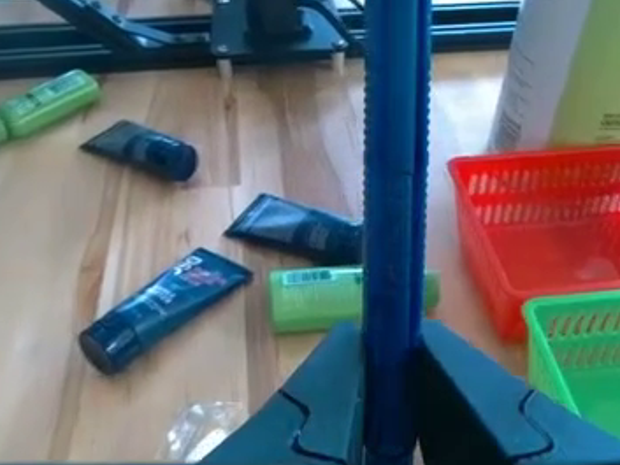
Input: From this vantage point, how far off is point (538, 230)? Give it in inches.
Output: around 14.8 inches
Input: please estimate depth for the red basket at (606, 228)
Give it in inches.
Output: around 14.8 inches
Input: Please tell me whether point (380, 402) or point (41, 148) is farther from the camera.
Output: point (41, 148)
